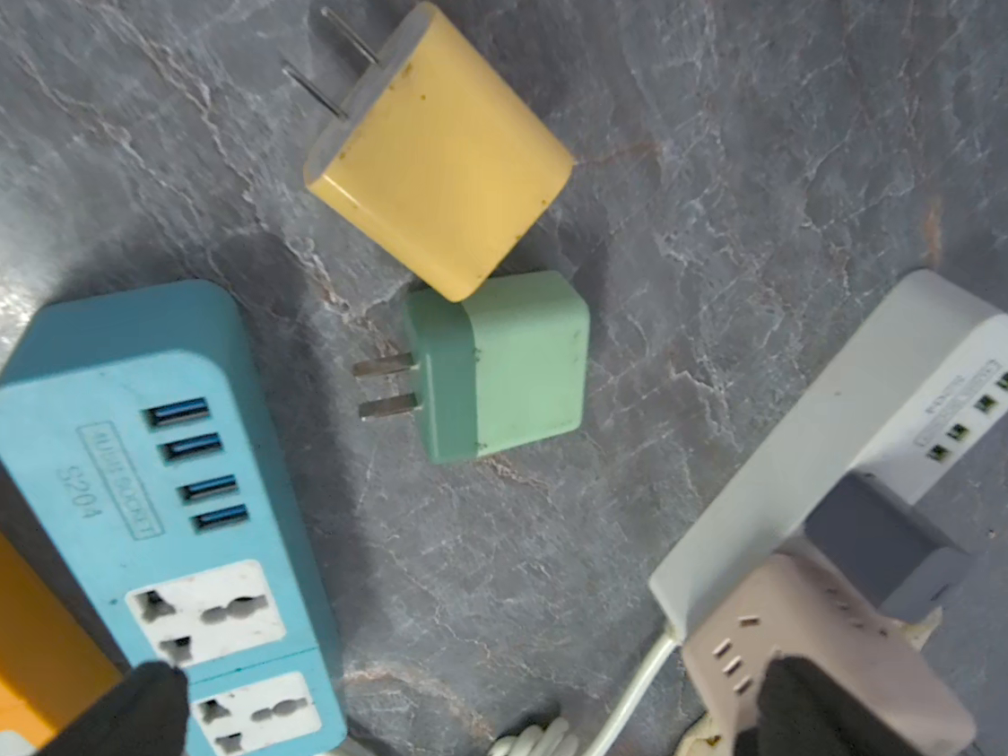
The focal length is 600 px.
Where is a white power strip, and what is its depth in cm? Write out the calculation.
Pixel: (941, 360)
Endpoints: (672, 632), (992, 307)
Apparent span = √((992 - 672)² + (632 - 307)²) = 456 px
Real span ≈ 15.9 cm
Depth = focal length · real span / apparent span = 600 · 15.9 / 456 = 20.9 cm
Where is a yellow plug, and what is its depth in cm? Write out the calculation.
Pixel: (432, 162)
Endpoints: (343, 217), (480, 55)
Apparent span = √((480 - 343)² + (217 - 55)²) = 212 px
Real span ≈ 4.0 cm
Depth = focal length · real span / apparent span = 600 · 4.0 / 212 = 11.3 cm
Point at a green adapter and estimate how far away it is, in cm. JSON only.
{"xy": [492, 364], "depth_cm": 15.3}
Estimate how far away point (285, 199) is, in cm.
14.7
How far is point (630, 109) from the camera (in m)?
0.158
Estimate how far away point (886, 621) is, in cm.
20.2
